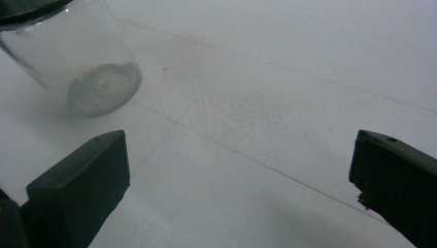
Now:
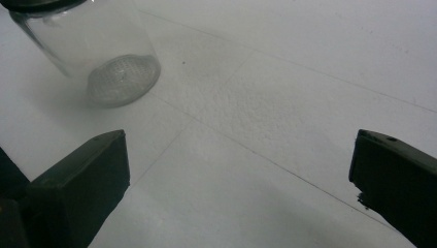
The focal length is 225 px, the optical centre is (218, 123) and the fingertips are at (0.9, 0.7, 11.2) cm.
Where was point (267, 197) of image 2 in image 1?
[254, 196]
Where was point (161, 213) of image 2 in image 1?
[147, 218]
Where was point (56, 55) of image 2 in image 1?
[32, 67]
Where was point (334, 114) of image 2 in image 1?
[311, 110]
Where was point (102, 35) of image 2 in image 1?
[78, 45]
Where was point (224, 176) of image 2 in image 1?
[208, 177]
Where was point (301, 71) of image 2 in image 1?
[278, 71]
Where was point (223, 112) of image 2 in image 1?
[204, 114]
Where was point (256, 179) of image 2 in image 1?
[239, 178]
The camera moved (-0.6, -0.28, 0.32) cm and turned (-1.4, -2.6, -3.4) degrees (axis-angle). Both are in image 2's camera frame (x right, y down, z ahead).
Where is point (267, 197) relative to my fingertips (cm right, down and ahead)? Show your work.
Match in image 1: (254, 196)
Lens distortion: small
Corrected for the turn = (254, 196) rotated by (1.4, 2.6, 3.4) degrees = (260, 193)
Disparity in x = 260 − 267 = -7 px, too small to triangulate
Depth ≈ 14.0 cm
Right of the camera = (x − centre x) × depth ÷ focal length = (267 − 218) × 14.0 ÷ 225 = 3.0 cm
Down from the camera = (y − centre y) × depth ÷ focal length = (197 − 123) × 14.0 ÷ 225 = 4.6 cm
Offset = (right, down, depth) − fingertips = (3.0, 4.6, 14.0) − (0.9, 0.7, 11.2) = (2.1, 3.9, 2.8) cm
Between the fingers? no
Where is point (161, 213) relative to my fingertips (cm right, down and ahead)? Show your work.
Match in image 1: (147, 218)
Lens distortion: small
Corrected for the turn = (147, 218) rotated by (1.4, 2.6, 3.4) degrees = (154, 206)
Disparity in x = 154 − 161 = -7 px, too small to triangulate
Depth ≈ 14.1 cm
Right of the camera = (x − centre x) × depth ÷ focal length = (161 − 218) × 14.1 ÷ 225 = -3.6 cm
Down from the camera = (y − centre y) × depth ÷ focal length = (213 − 123) × 14.1 ÷ 225 = 5.6 cm
Offset = (right, down, depth) − fingertips = (-3.6, 5.6, 14.1) − (0.9, 0.7, 11.2) = (-4.5, 4.9, 2.9) cm
Between the fingers? no
